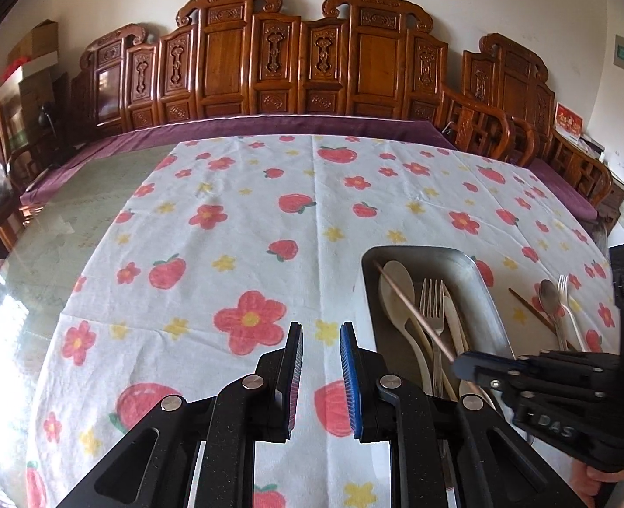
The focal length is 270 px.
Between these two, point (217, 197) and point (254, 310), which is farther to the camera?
point (217, 197)

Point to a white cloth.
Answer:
(253, 229)

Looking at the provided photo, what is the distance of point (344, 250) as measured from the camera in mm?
316

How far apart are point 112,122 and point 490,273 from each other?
1714mm

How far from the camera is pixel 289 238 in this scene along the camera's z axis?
32.9 centimetres

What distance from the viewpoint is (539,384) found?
0.341 feet

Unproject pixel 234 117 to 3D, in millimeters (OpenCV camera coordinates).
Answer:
(-352, -613, 1059)

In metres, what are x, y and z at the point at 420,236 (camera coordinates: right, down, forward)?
(0.146, -0.025, 0.342)

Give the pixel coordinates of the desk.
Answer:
(74, 224)

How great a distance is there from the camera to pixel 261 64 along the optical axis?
97.9 centimetres

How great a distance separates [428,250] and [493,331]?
0.103 metres

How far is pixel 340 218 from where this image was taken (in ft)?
1.177

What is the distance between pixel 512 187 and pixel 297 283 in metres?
0.561

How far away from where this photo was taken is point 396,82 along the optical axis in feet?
3.320

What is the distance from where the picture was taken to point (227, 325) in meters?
0.240

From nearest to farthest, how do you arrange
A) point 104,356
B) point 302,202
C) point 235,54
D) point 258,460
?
1. point 258,460
2. point 104,356
3. point 302,202
4. point 235,54

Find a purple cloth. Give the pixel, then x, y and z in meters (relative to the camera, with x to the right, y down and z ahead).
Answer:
(279, 126), at (-0.128, -0.490, 0.948)

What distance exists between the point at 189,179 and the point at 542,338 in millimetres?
591

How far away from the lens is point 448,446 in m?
0.058

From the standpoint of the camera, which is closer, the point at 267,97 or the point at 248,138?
the point at 248,138
